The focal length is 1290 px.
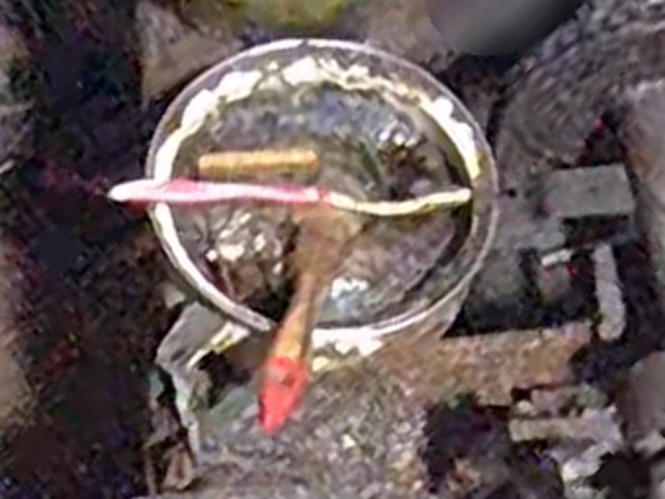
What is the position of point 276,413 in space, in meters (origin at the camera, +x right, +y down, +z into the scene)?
(-0.025, 0.074, 0.577)

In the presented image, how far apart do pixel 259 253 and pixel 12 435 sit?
833mm

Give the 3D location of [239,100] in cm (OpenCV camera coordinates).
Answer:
(-5.1, -8.1, 71.3)

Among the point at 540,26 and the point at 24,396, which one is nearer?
the point at 540,26

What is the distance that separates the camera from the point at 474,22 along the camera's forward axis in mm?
794

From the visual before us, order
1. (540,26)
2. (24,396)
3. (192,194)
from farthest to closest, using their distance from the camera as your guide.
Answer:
(24,396) > (540,26) > (192,194)

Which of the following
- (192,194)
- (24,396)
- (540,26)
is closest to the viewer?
(192,194)

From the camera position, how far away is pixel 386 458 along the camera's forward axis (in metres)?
0.679

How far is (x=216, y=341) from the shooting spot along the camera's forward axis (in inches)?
25.68

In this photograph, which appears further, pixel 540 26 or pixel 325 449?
pixel 540 26

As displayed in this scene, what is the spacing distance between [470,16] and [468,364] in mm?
222

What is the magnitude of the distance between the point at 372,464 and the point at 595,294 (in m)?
0.162

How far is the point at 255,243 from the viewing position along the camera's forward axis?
67.3 cm

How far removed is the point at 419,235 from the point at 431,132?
0.192ft

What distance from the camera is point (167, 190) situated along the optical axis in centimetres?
64.9

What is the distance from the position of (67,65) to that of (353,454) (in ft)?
3.199

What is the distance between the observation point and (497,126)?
2.368 feet

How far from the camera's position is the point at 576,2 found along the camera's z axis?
0.785 meters

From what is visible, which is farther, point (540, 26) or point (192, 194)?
point (540, 26)

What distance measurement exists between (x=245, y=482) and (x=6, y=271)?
0.886m

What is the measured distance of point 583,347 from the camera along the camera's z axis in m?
0.715

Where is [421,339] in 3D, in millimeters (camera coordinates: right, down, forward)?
(49, 50, 711)

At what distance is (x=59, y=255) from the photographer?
147.1 cm
